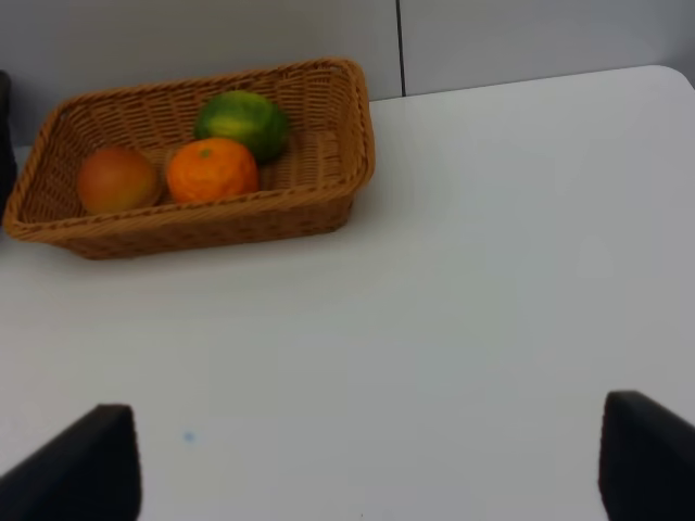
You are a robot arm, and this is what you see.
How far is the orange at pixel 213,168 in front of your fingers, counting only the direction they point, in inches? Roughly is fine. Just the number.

16

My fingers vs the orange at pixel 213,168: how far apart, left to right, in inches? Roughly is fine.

4 to the left

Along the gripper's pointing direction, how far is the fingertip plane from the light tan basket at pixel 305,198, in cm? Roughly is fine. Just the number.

36

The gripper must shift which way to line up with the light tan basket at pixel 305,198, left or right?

left

